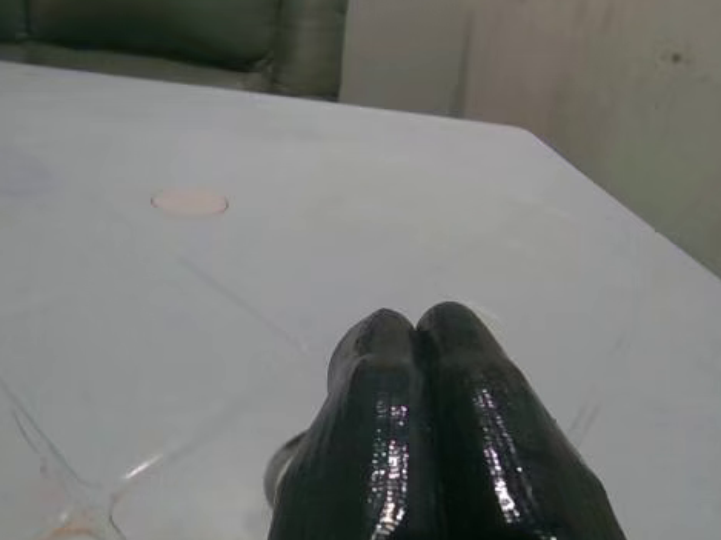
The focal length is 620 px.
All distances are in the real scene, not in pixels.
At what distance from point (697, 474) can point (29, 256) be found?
12.84 inches

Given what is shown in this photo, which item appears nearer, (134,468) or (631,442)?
(134,468)

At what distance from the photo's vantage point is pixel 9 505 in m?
0.18

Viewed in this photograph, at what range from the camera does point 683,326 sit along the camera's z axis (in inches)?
14.54

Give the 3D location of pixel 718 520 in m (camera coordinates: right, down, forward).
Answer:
(0.128, 0.089, 0.220)

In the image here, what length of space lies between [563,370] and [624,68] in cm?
85.2

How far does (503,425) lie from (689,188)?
0.90 m

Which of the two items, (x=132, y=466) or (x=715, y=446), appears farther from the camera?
(x=715, y=446)

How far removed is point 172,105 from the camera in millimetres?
705

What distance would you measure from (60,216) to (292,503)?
1.192 feet

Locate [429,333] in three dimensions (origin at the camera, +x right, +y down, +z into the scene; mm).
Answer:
(10, 9, 90)

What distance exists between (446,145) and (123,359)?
0.54 meters

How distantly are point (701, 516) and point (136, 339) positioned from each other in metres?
0.23

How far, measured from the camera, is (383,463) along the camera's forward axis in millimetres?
62

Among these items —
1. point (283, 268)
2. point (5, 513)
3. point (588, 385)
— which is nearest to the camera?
point (5, 513)

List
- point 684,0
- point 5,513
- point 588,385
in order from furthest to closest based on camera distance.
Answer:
point 684,0 > point 588,385 > point 5,513

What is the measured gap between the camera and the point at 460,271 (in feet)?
1.29

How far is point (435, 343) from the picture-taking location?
85mm

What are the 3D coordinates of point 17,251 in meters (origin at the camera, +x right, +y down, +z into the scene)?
(-0.179, -0.010, 0.327)

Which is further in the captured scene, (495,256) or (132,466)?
(495,256)

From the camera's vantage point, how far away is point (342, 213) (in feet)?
1.51

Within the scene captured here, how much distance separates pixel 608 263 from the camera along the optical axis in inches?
17.68

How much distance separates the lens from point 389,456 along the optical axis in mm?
63
